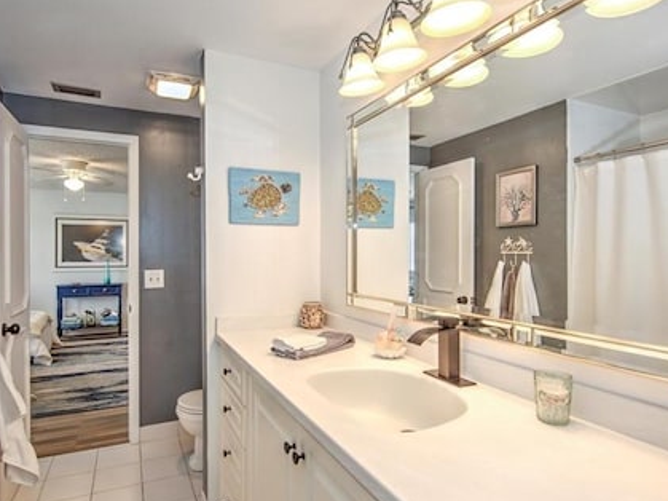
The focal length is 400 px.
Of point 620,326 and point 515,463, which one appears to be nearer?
point 515,463

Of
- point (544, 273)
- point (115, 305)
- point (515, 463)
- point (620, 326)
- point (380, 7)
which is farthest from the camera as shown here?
point (115, 305)

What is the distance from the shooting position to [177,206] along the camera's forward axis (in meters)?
2.78

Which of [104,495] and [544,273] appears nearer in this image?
[544,273]

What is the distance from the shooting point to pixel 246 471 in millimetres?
1397

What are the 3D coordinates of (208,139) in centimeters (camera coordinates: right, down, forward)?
(-61, -53, 191)

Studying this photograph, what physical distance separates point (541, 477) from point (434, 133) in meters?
1.13

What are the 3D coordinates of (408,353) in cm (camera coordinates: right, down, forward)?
(28, 39, 152)

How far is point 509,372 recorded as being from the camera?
1144mm

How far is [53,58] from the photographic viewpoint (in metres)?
1.95

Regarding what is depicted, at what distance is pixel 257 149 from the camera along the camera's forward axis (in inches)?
79.7

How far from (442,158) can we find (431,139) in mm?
93

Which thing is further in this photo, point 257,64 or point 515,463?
point 257,64

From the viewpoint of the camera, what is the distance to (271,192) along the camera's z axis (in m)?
2.05

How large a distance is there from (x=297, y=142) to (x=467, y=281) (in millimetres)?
1220

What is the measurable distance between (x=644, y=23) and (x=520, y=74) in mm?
307

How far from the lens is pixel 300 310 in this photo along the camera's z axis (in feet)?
6.86

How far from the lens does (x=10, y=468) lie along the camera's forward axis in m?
1.58

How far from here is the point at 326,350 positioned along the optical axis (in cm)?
155

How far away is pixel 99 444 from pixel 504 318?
270cm

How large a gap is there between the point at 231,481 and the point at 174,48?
1.97 meters

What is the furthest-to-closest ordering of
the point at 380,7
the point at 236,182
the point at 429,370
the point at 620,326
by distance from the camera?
the point at 236,182 > the point at 380,7 > the point at 429,370 > the point at 620,326

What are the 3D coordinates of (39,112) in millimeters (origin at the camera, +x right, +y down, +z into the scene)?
(-1882, -877, 2436)
